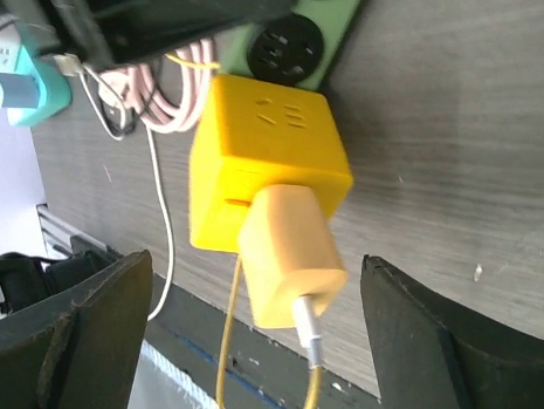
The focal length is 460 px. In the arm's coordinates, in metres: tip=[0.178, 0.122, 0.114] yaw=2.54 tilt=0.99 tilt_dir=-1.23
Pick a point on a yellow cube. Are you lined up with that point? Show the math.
Yellow cube: pixel (264, 134)
Going straight down, the gripper lands at: (291, 245)
Offset right in the picture ≈ -0.034 m
Offset up in the picture ≈ 0.031 m
Picture right, in the arm's axes = (cos(yaw), sin(yaw)) = (cos(2.54), sin(2.54)) = (-0.824, 0.566)
Picture up, in the arm's axes = (-sin(yaw), cos(yaw)) = (-0.566, -0.824)
Move = offset right × picture right + offset up × picture up = -0.034 × (-0.824, 0.566) + 0.031 × (-0.566, -0.824) = (0.010, -0.045) m
Goal = tip + move = (0.178, 0.122) + (0.010, -0.045) = (0.188, 0.077) m
Distance to move = √(0.010² + (-0.045)²) = 0.046 m
Lined up (within 0.02 m)? 0.046 ≥ 0.02, so no
